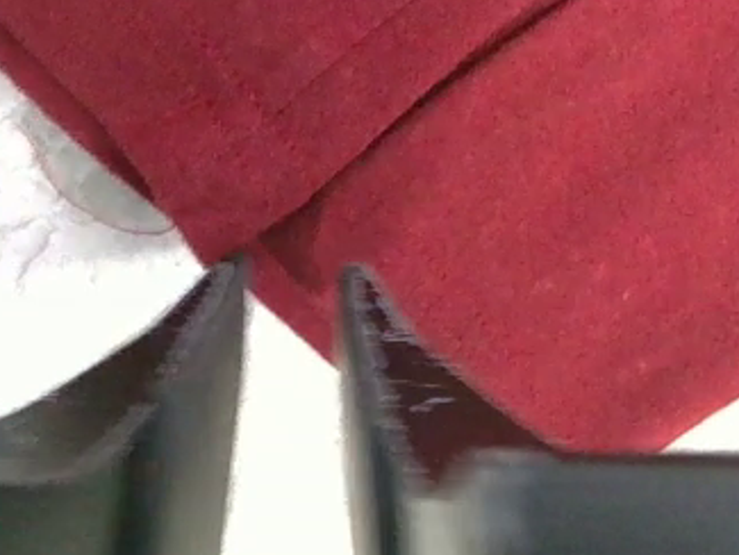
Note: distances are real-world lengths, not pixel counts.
est. distance the spot at pixel <264, 26> to the spot at pixel <726, 264> ... 4 inches.
3D dist the spot at pixel <419, 5> to the spot at pixel <117, 96> ... 2 inches.
range to the spot at pixel <419, 5> ... 6 inches.
distance the spot at pixel <562, 39> to the spot at pixel <26, 219> ... 4 inches.
the spot at pixel <26, 219> distance from lens ... 6 inches.
estimated depth of the spot at pixel <264, 26> ... 5 inches.
the spot at pixel <726, 264> or the spot at pixel <117, 96> farther away ... The spot at pixel <726, 264>.
